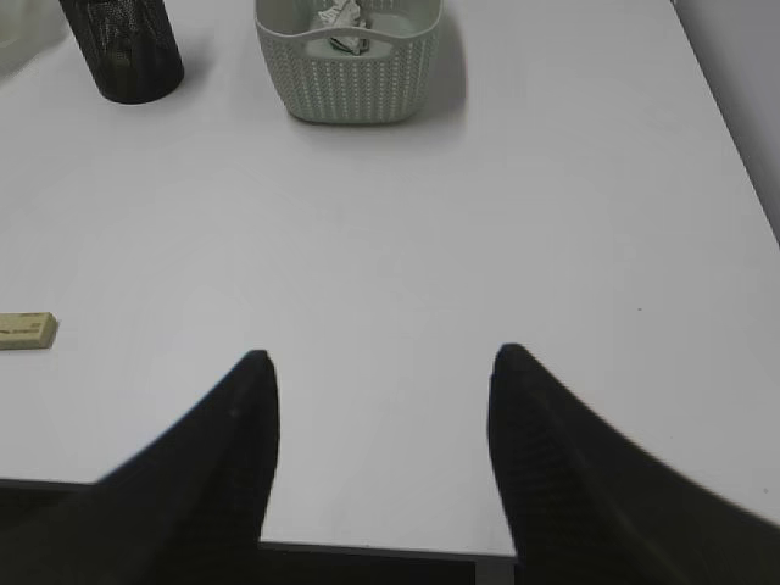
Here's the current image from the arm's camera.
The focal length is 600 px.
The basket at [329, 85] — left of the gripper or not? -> yes
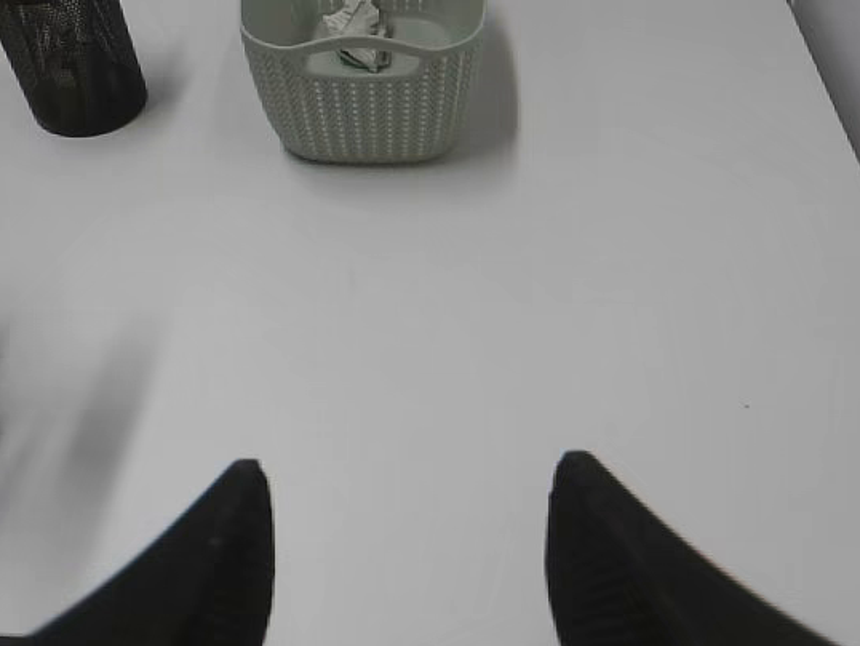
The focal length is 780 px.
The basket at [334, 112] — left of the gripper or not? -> yes
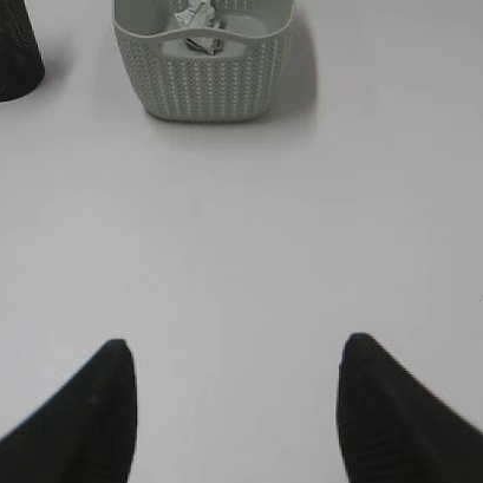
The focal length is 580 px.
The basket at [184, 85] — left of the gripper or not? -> yes
